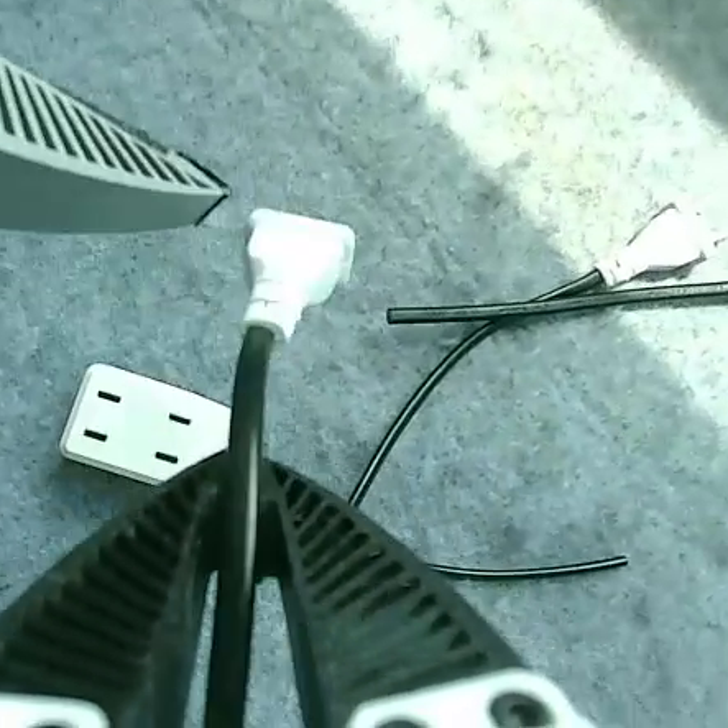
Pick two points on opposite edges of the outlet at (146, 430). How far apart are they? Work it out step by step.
True size ≈ 2.9 cm
Edge pixels: (132, 477), (162, 383)
Apparent size = √((162 − 132)² + (477 − 383)²) = 99 px
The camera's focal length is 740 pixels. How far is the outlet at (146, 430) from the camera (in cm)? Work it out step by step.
Depth = focal length × true size / apparent size = 740 × 2.9 / 99 = 21.7 cm
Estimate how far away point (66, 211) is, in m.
0.13
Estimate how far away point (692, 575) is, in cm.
24.6
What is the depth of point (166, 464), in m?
0.22
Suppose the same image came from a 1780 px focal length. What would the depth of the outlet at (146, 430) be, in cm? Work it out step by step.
Depth = focal length × true size / apparent size = 1780 × 2.9 / 99 = 52.1 cm
